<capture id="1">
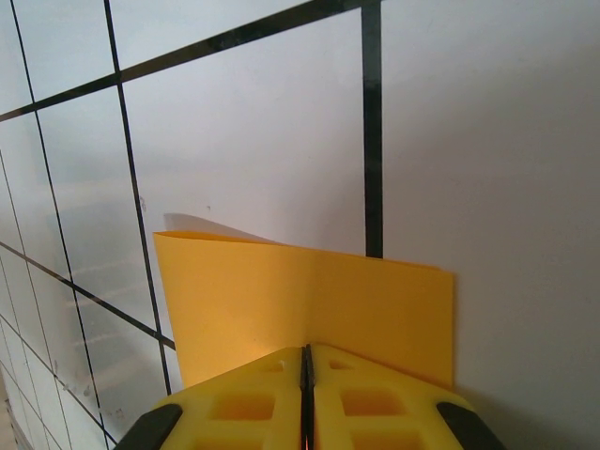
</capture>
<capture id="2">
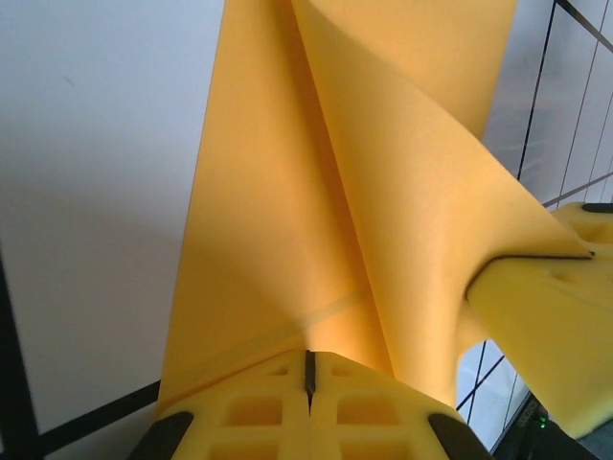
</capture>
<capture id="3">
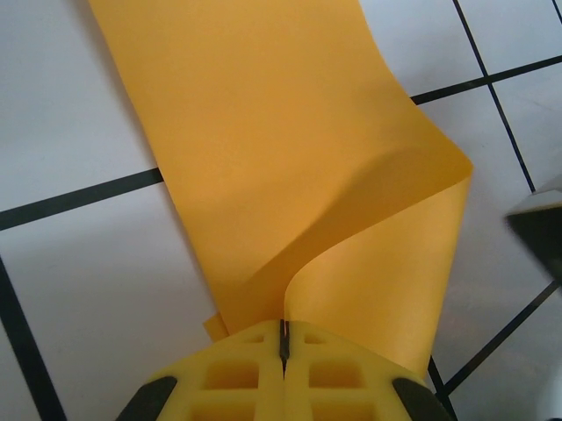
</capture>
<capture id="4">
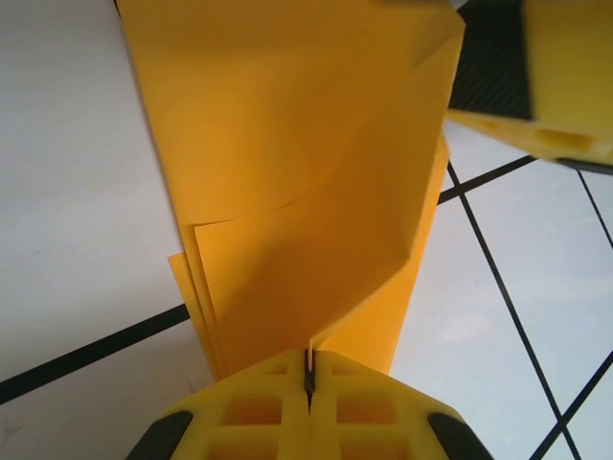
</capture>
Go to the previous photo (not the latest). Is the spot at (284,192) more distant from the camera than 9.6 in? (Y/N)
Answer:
N
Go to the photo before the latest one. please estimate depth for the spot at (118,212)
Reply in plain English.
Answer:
In camera coordinates, the spot at (118,212) has a depth of 3.3 in.
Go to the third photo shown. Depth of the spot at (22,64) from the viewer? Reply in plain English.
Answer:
In camera coordinates, the spot at (22,64) has a depth of 3.2 in.
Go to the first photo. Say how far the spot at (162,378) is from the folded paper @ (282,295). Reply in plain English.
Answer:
Taking depth into account, the spot at (162,378) and the folded paper @ (282,295) are 3.8 in apart.
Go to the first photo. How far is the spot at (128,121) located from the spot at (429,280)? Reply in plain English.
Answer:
The actual distance between the spot at (128,121) and the spot at (429,280) is close to 4.5 in.
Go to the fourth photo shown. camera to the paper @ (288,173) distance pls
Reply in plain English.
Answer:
Seen from the camera, the paper @ (288,173) lies at a depth of 4.5 in.
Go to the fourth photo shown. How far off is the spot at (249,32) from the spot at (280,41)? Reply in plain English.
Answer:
The distance from the spot at (280,41) to the spot at (249,32) is 0.4 in.
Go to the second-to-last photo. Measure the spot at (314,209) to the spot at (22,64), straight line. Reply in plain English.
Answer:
The vector from the spot at (314,209) to the spot at (22,64) has a length of 3.3 in.
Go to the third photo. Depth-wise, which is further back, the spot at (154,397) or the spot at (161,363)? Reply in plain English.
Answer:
Out of the spot at (154,397) and the spot at (161,363), the one further from the camera is the spot at (161,363).
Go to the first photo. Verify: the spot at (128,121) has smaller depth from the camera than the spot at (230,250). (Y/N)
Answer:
N
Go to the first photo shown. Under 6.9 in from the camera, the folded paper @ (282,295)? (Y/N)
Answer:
Y
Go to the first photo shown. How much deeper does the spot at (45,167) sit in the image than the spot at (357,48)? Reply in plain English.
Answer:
The camera's distance to the spot at (45,167) is greater than its distance to the spot at (357,48) by 5.3 in.
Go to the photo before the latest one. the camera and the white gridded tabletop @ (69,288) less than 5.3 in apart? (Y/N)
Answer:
Y
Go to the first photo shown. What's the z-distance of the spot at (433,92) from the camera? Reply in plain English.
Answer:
The z-distance from the camera to the spot at (433,92) is 2.4 in.
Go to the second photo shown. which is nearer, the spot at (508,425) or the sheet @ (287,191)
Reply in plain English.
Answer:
Between the spot at (508,425) and the sheet @ (287,191), the one more in the foreground is the sheet @ (287,191).
